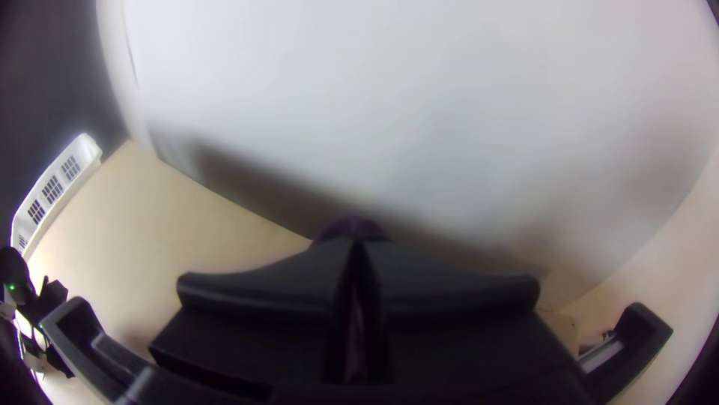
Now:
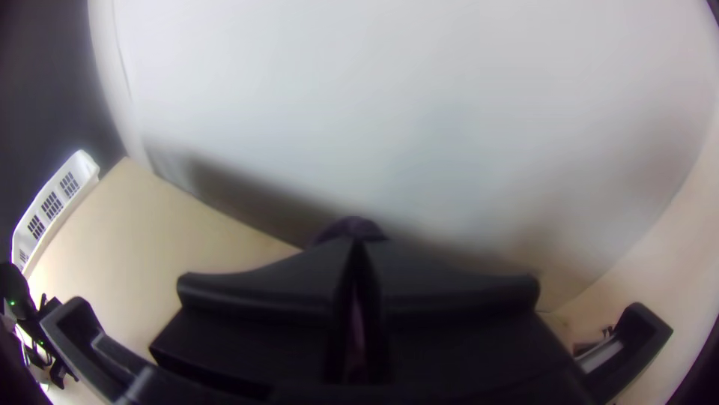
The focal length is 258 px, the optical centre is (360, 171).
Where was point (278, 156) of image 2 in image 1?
[286, 143]
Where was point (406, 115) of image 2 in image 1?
[421, 104]
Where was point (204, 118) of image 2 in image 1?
[211, 103]
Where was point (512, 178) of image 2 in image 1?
[525, 174]
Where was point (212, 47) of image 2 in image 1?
[221, 31]
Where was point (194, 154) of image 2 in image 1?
[199, 140]
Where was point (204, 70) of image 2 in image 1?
[212, 54]
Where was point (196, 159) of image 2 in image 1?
[201, 145]
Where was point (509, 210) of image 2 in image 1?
[520, 206]
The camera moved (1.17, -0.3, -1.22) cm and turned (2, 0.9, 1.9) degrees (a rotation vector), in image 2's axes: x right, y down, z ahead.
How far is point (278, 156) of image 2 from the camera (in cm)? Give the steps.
Match in image 1: (286, 143)
Lens distortion: small
Corrected for the turn = (286, 143) rotated by (-2, -0.9, -1.9) degrees = (281, 155)
Shift in x = 281 − 278 = 3 px, too small to triangulate
Depth ≈ 58.7 cm
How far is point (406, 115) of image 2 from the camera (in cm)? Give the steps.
Match in image 1: (421, 104)
Lens distortion: small
Corrected for the turn = (421, 104) rotated by (-2, -0.9, -1.9) degrees = (414, 112)
Shift in x = 414 − 406 = 8 px, too small to triangulate
Depth ≈ 41.1 cm
